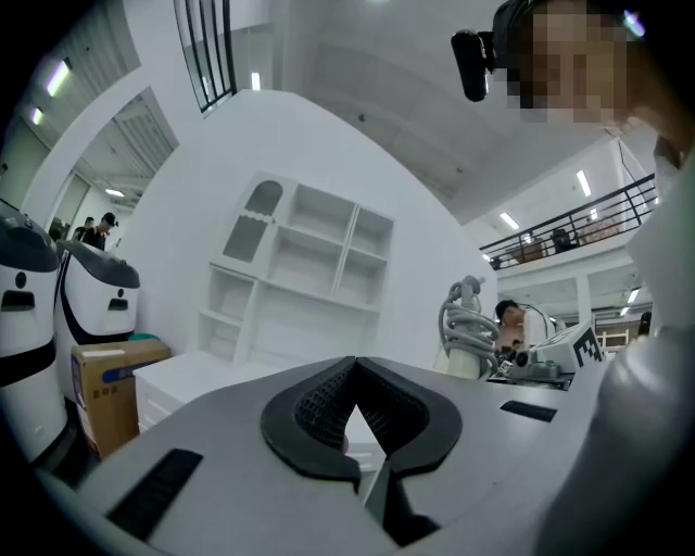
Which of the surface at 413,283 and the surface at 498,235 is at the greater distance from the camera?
The surface at 498,235
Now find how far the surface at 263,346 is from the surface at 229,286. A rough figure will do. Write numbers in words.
Forty-five centimetres
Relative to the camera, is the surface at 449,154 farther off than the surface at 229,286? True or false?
True
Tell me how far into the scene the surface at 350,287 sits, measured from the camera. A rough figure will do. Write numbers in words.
One hundred twelve centimetres
